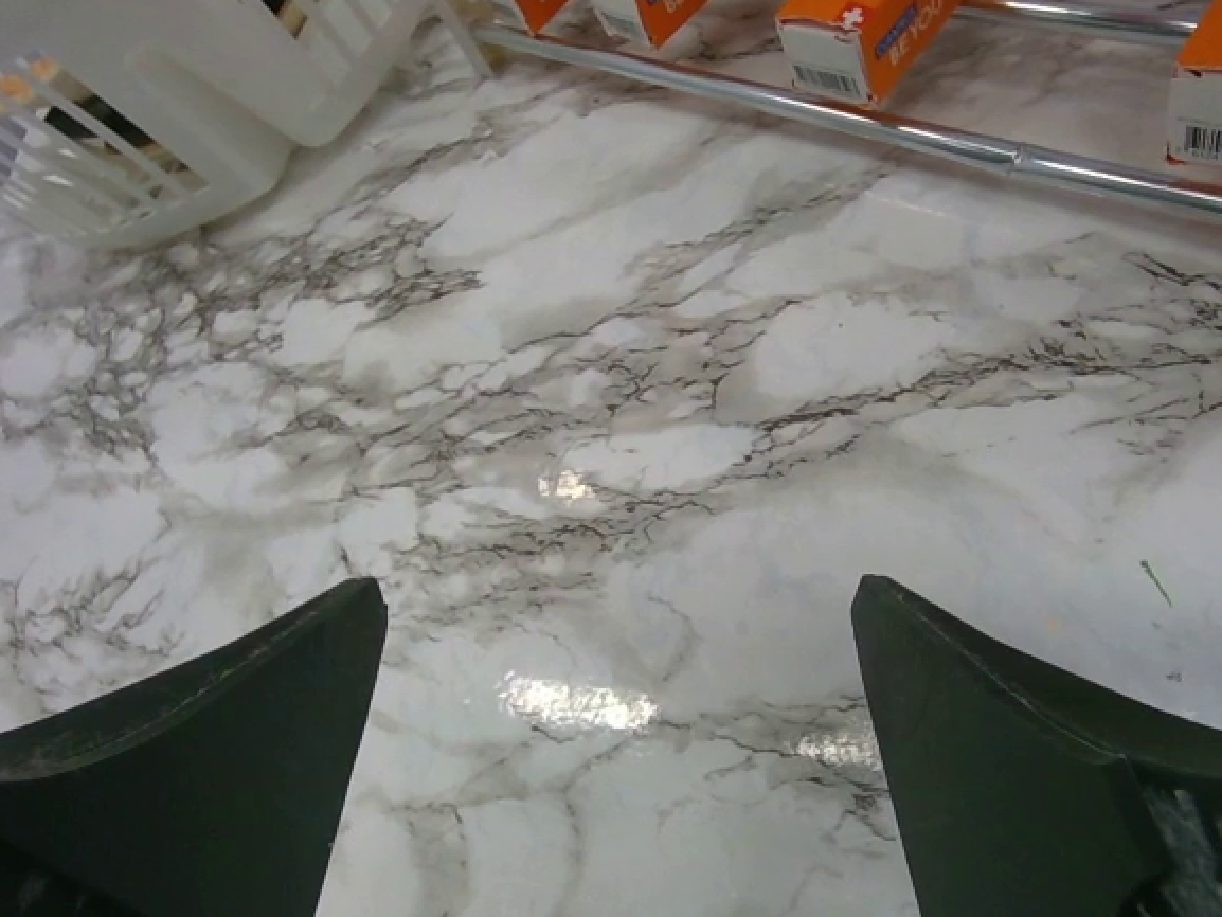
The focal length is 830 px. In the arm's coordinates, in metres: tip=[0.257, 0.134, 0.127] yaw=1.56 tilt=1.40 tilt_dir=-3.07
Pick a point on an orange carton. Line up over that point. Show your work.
Orange carton: at (850, 30)
Where the gripper would land: (788, 732)
Error right in the image ≈ 0.059 m
Error up in the image ≈ 0.199 m
Image right, in the arm's axes = (cos(yaw), sin(yaw)) = (cos(1.56), sin(1.56)) = (0.011, 1.000)
Image up, in the arm's axes = (-sin(yaw), cos(yaw)) = (-1.000, 0.011)
Move = error right · image right + error up · image up = 0.059 · (0.011, 1.000) + 0.199 · (-1.000, 0.011) = (-0.198, 0.061) m
Target = tip + move = (0.257, 0.134) + (-0.198, 0.061) = (0.059, 0.195) m
Distance to move = √((-0.198)² + 0.061²) = 0.207 m
Already lined up (within 0.02 m)? 0.207 ≥ 0.02, so no
